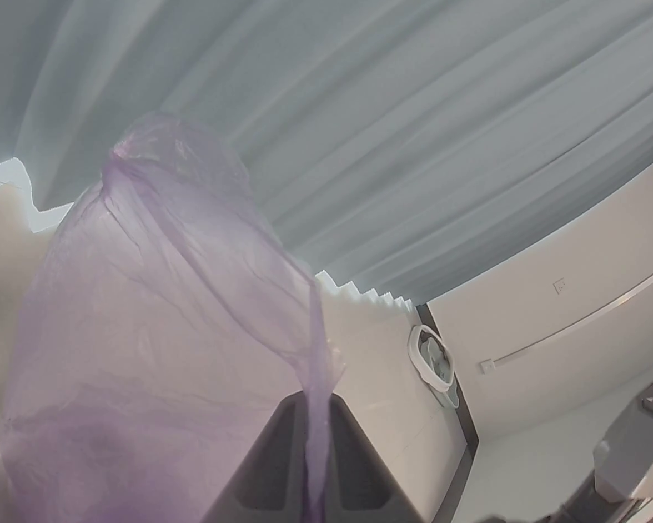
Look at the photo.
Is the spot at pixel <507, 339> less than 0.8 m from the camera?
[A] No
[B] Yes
[A] No
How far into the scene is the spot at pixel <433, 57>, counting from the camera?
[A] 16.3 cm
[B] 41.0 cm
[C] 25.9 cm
[B] 41.0 cm
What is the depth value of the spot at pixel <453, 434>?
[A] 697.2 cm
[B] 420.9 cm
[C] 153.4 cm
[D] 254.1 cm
[C] 153.4 cm
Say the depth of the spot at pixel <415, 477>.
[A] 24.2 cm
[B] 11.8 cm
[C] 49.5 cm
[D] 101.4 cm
[D] 101.4 cm
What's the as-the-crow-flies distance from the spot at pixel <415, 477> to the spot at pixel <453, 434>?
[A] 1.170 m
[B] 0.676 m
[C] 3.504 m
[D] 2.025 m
[B] 0.676 m
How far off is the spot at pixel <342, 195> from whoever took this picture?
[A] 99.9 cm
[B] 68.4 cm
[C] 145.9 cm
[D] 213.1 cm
[B] 68.4 cm
